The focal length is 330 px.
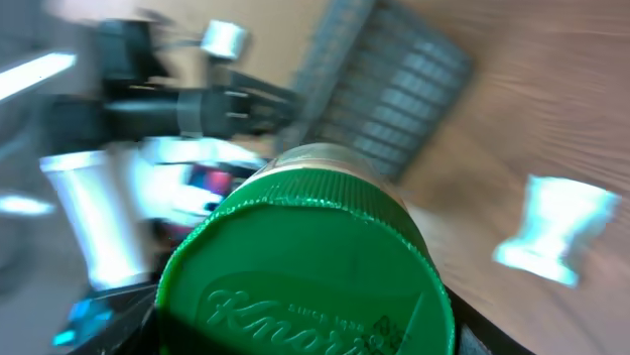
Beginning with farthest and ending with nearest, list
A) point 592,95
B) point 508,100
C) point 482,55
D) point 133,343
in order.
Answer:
1. point 482,55
2. point 508,100
3. point 592,95
4. point 133,343

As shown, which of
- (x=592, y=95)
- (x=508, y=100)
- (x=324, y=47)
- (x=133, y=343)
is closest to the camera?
(x=133, y=343)

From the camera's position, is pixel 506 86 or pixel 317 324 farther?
pixel 506 86

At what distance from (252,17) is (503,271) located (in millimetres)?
868

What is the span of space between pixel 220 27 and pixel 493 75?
19.34 inches

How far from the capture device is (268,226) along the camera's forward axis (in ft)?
0.222

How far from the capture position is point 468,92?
0.636 m

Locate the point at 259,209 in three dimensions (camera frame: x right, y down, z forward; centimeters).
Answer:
(-1.1, 0.7, 6.8)

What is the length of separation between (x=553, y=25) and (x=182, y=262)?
64.7cm

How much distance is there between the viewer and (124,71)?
347 mm

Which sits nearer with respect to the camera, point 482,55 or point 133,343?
point 133,343

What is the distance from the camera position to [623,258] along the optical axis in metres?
0.337

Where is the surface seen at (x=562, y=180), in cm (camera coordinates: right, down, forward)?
(31.3, 0.3, 41.1)

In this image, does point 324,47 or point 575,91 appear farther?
point 324,47

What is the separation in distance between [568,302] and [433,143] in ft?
1.242

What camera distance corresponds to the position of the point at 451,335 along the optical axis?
6.9cm

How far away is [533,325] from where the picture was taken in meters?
0.391

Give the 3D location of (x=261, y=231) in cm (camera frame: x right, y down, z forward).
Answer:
(-1.1, 1.1, 6.8)

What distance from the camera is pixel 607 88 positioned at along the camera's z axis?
1.335ft

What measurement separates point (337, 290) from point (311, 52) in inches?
30.29

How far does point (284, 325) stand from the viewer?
0.071 metres

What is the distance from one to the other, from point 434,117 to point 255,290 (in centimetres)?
65.6

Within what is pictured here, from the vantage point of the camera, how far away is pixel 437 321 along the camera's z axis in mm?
69
